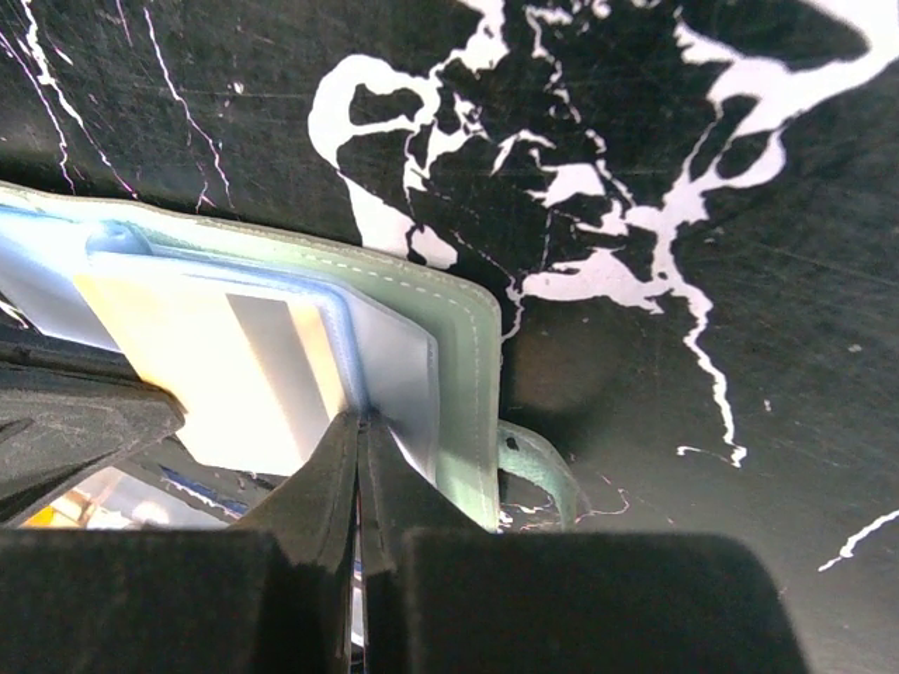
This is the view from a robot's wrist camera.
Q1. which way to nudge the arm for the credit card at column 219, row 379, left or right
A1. left

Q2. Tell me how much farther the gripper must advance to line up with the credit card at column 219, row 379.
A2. about 0.8 centimetres

